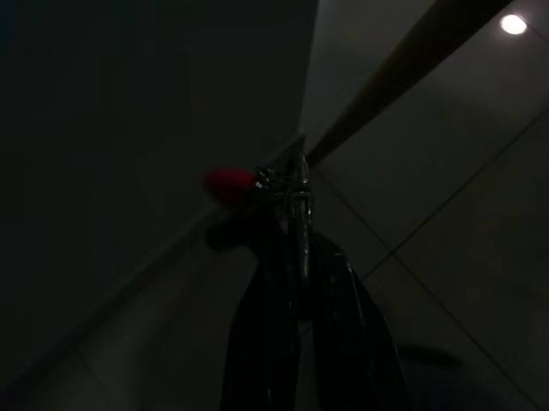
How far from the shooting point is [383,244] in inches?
26.35

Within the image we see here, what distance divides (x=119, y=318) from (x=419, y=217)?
0.685 meters

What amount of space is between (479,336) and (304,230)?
68.8 centimetres

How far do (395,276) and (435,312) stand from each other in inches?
3.87

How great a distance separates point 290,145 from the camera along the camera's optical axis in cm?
71.6

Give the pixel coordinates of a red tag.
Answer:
[230, 185]

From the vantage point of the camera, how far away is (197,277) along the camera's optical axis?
758mm

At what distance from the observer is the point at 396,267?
0.661m

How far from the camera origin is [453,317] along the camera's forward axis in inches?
25.25

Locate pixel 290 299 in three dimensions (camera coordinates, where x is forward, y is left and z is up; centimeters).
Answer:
(8.0, -0.3, -2.1)

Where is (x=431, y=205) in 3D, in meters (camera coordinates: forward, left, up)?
(0.689, -0.315, 0.006)

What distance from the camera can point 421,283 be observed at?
2.147 feet

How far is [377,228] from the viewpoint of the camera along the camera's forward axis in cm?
67.5

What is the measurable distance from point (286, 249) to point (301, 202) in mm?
20

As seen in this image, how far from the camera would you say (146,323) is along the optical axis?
0.758 meters
